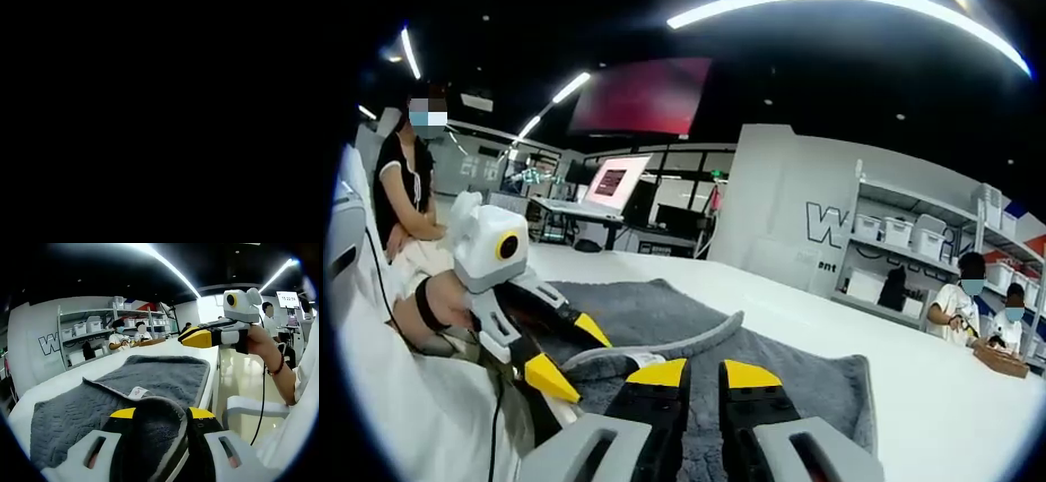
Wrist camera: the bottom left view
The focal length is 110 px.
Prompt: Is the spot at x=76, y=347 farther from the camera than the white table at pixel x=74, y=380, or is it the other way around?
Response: Probably the spot at x=76, y=347.

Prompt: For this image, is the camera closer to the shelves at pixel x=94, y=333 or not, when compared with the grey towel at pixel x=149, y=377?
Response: No

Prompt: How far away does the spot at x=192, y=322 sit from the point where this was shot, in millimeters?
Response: Roughly 4808 mm from the viewpoint.

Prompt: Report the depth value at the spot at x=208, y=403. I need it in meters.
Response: It's roughly 0.151 m from the lens.

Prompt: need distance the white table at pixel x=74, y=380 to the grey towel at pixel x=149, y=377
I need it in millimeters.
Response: Straight line: 396 mm.

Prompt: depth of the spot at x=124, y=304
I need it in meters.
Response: Somewhere near 2.641 m.

